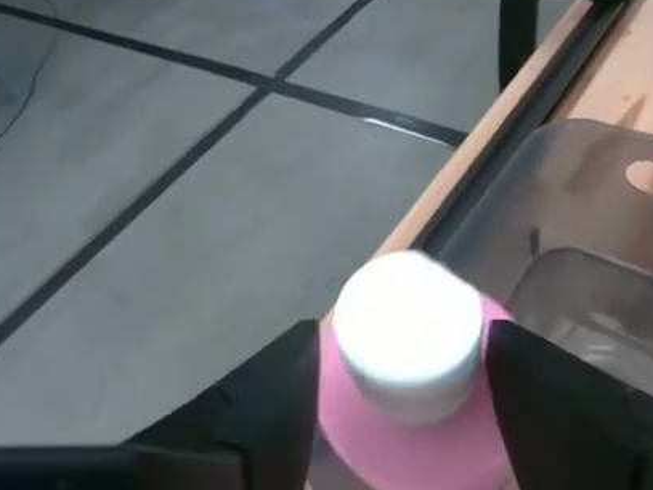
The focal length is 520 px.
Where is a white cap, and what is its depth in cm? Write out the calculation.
Position in the image: (408, 306)
Edge pixels: (343, 290), (473, 381)
Apparent size = sqrt((473 - 343)^2 + (381 - 290)^2) = 159 px
True size ≈ 3.0 cm
Distance from the camera = focal length * true size / apparent size = 520 * 3.0 / 159 = 9.8 cm
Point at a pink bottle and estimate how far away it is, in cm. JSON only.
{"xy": [405, 404], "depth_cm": 9.7}
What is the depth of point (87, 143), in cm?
203.8
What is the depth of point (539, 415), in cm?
8.3
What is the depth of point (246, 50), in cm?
222.0
